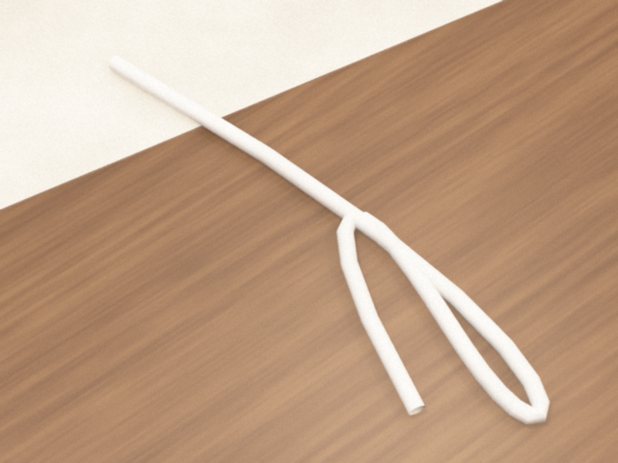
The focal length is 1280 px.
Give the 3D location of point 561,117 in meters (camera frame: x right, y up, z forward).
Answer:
(0.076, 0.034, 0.385)

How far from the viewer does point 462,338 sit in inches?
13.44

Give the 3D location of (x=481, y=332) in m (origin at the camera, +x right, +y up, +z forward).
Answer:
(0.046, -0.027, 0.344)

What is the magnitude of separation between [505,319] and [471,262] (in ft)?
0.06

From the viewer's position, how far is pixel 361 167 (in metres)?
0.38

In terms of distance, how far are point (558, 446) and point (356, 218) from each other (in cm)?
8.3

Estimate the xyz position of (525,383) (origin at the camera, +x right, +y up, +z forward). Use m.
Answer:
(0.057, -0.040, 0.336)

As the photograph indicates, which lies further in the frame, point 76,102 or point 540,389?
point 76,102

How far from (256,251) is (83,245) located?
4.9 centimetres

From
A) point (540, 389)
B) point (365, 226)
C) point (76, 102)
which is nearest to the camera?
point (540, 389)

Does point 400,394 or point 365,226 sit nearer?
point 400,394

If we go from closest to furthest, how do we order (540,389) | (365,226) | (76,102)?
(540,389)
(365,226)
(76,102)

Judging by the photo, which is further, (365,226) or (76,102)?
(76,102)

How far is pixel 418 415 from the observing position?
33.6 cm

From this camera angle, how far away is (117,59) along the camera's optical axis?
15.20 inches

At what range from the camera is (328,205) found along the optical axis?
36.3 cm

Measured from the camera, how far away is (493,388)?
13.17 inches

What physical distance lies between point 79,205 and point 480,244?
0.12 meters

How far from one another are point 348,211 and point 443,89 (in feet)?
0.18

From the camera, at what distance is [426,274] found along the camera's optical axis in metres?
0.35

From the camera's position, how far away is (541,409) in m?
0.33

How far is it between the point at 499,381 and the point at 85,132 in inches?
5.57

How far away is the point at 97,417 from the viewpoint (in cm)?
33.5
